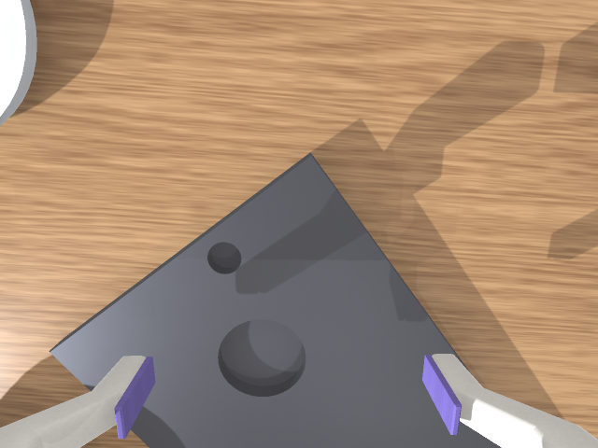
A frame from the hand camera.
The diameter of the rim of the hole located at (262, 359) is 3.7 centimeters.
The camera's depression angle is 76 degrees.
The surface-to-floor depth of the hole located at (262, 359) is 0.7 centimeters.
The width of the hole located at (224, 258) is 1.3 centimeters.
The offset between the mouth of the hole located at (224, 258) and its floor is 0.7 centimeters.
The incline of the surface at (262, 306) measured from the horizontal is 0 degrees.
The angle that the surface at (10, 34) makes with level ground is 0 degrees.
